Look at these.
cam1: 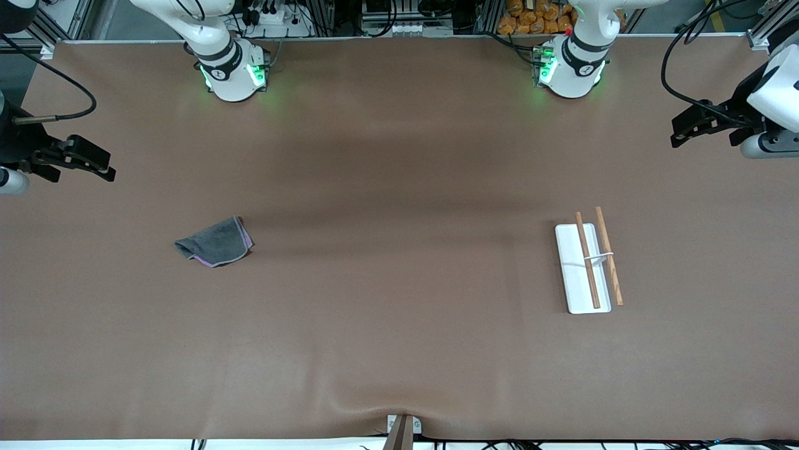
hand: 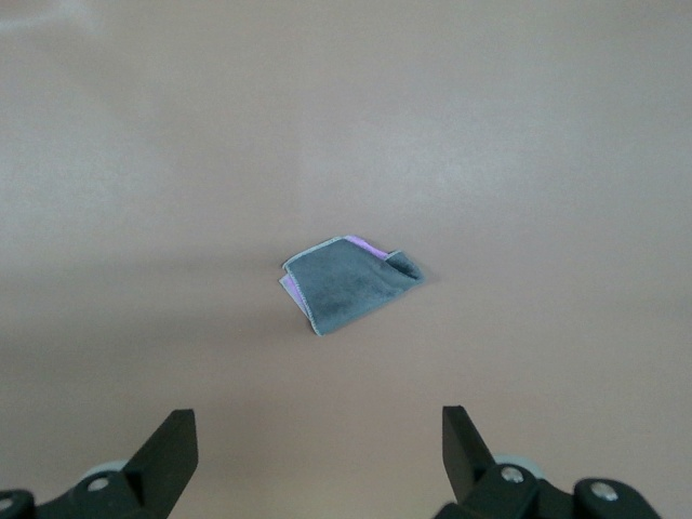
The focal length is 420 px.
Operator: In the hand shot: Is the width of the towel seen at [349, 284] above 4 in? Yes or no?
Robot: Yes
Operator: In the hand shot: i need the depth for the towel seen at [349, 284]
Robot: 23.8 in
